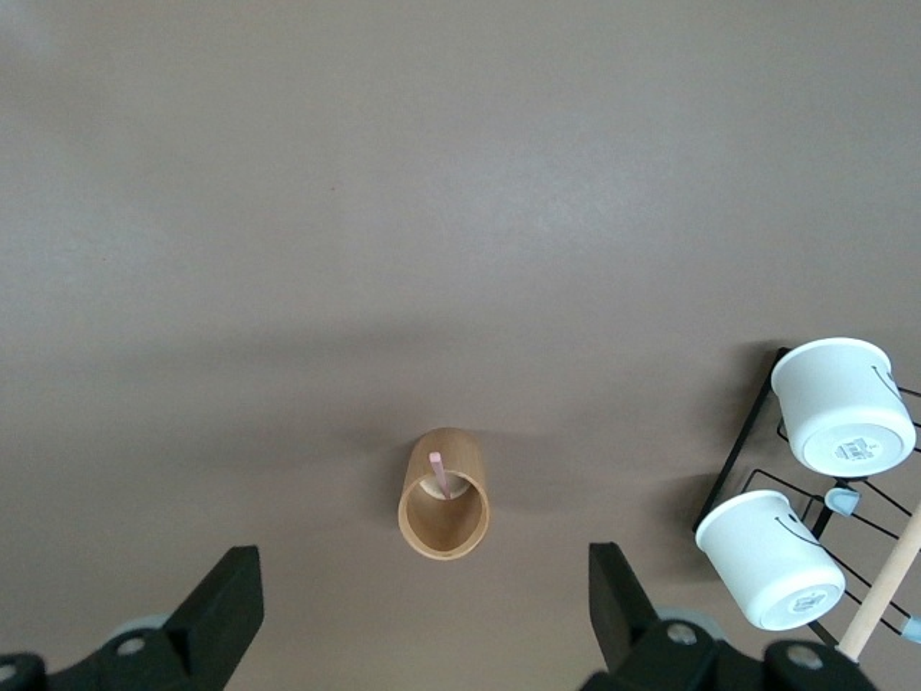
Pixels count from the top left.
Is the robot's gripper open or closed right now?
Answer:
The gripper is open, with its two dark fingers spread wide apart.
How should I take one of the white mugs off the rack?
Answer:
Grip its sides gently and lift it clear of the wires.
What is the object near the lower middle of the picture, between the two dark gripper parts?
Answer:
It is a tan, wood-like cylindrical holder with a thin pinkish stick inside.
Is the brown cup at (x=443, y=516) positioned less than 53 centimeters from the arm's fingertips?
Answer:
Yes
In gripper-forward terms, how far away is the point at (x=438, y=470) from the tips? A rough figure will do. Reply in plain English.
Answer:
Around 29 centimeters forward.
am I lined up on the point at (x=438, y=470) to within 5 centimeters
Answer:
No
